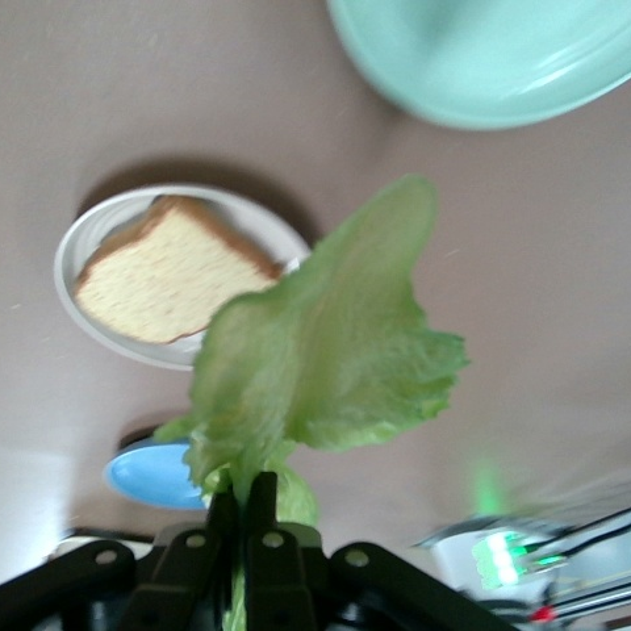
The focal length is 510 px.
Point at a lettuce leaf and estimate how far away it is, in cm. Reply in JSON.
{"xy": [325, 360], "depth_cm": 14.5}
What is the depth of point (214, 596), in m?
0.113
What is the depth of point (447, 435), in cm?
62.6
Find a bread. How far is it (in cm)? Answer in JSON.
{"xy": [155, 281], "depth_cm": 37.6}
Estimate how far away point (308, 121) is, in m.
0.312
